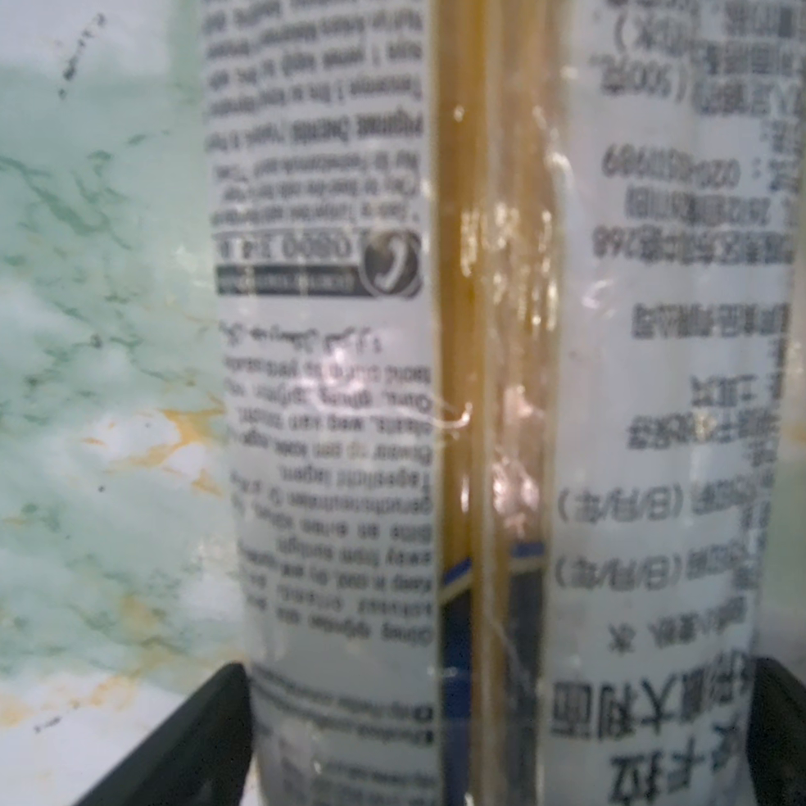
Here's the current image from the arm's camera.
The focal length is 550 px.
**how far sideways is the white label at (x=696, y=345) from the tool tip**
0.9 inches to the right

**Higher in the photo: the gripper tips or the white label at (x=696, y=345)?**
the white label at (x=696, y=345)

